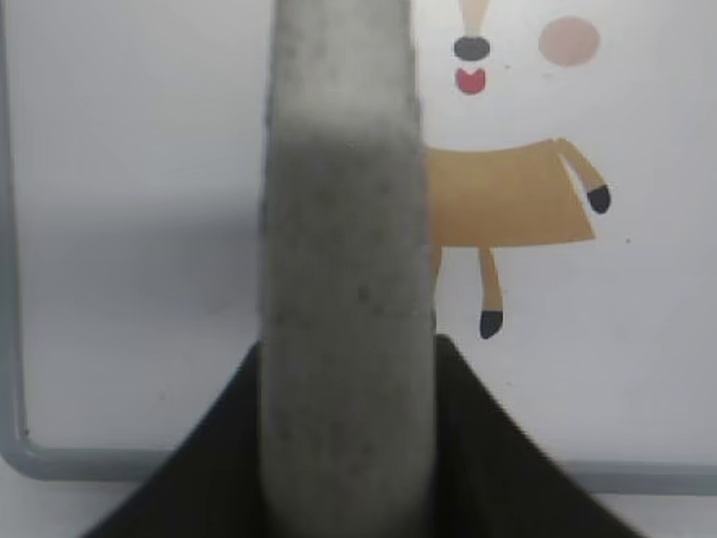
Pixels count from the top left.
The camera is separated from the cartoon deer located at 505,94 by 18.1 cm.
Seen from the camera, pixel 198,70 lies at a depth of 18.1 cm.
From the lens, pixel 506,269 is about 19.0 cm away.
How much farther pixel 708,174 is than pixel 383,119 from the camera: 10.3 cm.
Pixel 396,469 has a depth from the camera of 8.2 cm.
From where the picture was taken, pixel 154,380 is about 19.8 cm away.
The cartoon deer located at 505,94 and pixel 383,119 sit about 10.7 cm from each other.
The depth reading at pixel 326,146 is 8.0 cm.
